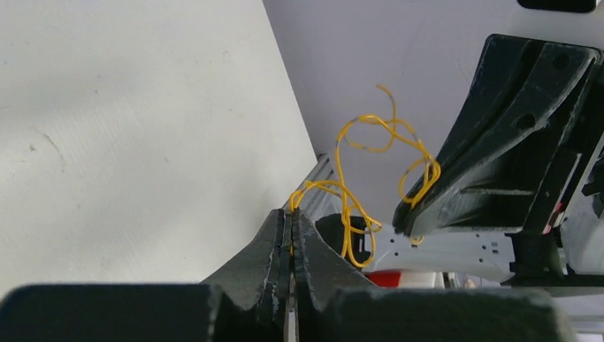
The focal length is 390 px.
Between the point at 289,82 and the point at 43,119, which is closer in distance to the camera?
the point at 43,119

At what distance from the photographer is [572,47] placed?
18.4 cm

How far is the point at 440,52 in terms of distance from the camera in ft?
2.24

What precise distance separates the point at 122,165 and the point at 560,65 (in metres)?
0.37

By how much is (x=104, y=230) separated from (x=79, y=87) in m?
0.14

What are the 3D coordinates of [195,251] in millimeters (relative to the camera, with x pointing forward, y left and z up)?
(451, 126, -96)

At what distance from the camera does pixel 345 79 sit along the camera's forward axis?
29.59 inches

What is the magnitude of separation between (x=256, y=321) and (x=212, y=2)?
0.60 metres

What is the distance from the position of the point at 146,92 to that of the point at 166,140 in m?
0.06

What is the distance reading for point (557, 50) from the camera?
0.19m

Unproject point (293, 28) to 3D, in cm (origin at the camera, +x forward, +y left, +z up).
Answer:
(73.6, 1.7, 27.6)

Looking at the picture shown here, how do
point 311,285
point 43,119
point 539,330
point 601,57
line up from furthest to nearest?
point 43,119 → point 601,57 → point 311,285 → point 539,330

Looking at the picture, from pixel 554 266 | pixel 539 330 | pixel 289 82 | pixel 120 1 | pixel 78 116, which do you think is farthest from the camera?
pixel 289 82

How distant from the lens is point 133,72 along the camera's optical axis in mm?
411

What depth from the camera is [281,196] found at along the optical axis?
648mm

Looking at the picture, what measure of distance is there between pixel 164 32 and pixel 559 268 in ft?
1.82

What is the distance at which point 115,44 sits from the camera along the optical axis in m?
0.40

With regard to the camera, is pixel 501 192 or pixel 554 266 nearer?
pixel 501 192

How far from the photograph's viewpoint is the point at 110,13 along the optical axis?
397 mm

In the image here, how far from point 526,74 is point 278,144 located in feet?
1.62

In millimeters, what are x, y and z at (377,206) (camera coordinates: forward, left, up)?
(873, -172, -82)

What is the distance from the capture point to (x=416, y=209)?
0.623 ft
